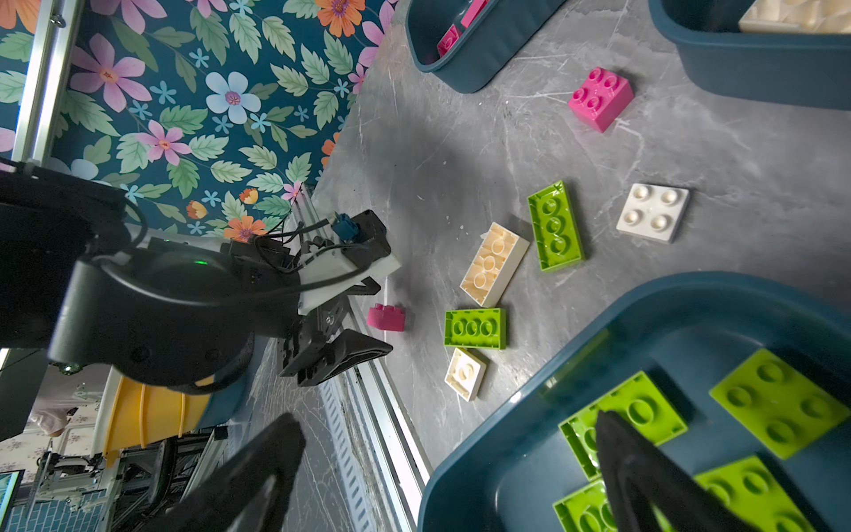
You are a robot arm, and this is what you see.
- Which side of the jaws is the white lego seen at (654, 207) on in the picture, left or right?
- Right.
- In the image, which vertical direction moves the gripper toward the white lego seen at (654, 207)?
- Up.
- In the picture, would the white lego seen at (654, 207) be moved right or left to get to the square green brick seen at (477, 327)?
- Left.
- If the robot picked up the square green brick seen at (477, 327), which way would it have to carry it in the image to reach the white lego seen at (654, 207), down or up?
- Up.
